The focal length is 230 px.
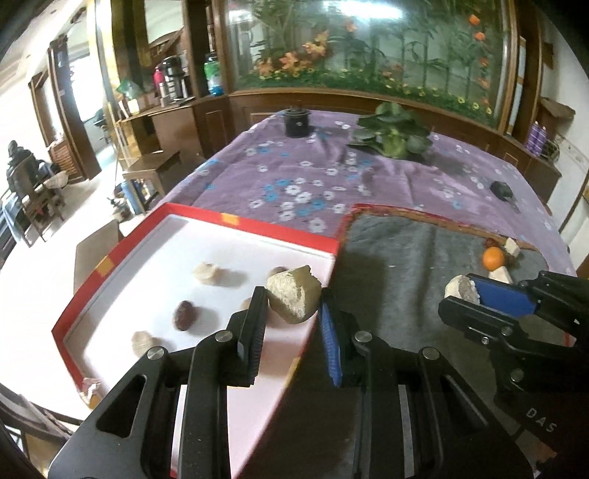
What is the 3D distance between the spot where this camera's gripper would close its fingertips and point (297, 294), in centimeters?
2.6

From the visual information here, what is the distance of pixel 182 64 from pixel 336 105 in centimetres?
124.1

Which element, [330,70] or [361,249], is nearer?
[361,249]

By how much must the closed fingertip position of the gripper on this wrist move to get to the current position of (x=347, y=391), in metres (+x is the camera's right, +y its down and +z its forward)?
(0.045, 0.086, 0.018)

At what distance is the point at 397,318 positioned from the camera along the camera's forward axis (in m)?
0.19

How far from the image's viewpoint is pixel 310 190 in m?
0.35

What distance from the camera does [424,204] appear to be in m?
0.31

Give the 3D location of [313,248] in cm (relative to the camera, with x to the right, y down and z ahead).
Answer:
(2.4, 0.9, 24.8)

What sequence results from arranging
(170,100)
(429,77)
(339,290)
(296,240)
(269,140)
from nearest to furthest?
(339,290) < (296,240) < (269,140) < (429,77) < (170,100)

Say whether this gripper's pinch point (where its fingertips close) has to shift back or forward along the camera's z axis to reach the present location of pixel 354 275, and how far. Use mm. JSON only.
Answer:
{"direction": "forward", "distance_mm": 101}

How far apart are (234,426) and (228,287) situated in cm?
13.6

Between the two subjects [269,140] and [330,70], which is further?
[330,70]

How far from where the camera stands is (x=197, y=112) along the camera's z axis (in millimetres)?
1214

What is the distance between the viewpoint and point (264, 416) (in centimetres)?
13.4

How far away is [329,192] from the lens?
33.8cm

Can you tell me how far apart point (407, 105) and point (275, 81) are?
2.616ft

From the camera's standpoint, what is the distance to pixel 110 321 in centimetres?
18.5

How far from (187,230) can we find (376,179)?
0.32 m

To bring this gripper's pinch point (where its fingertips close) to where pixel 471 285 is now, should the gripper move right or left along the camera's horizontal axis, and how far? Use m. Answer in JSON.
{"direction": "right", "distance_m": 0.117}

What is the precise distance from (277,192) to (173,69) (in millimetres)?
1730

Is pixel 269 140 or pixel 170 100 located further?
pixel 170 100

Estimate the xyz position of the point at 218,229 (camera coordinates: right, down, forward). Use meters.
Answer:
(-0.095, -0.015, 0.286)

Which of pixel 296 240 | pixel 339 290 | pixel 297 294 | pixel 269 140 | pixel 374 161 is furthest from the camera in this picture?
pixel 269 140

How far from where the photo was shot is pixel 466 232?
0.26m

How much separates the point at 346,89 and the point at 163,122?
49.14 inches

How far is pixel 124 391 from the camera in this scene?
0.145ft

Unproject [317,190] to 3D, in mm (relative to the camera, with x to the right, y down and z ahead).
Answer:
(39, -78, 346)
